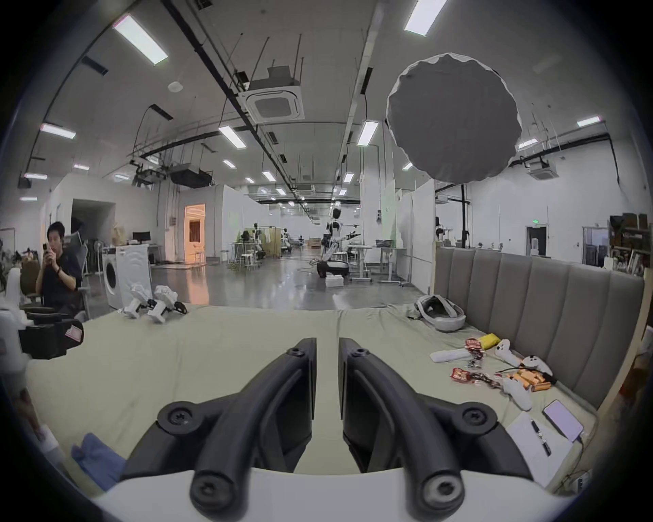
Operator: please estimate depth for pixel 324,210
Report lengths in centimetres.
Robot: Depth: 747.1 centimetres.
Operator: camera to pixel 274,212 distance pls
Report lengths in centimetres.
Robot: Looks like 754.2 centimetres.
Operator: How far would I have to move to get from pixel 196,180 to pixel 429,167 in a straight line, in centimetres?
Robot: That's roughly 771.3 centimetres.
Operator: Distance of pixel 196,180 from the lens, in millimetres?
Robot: Maybe 5800 millimetres.
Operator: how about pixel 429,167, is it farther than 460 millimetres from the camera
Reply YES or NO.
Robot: YES
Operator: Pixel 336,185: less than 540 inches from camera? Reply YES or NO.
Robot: YES
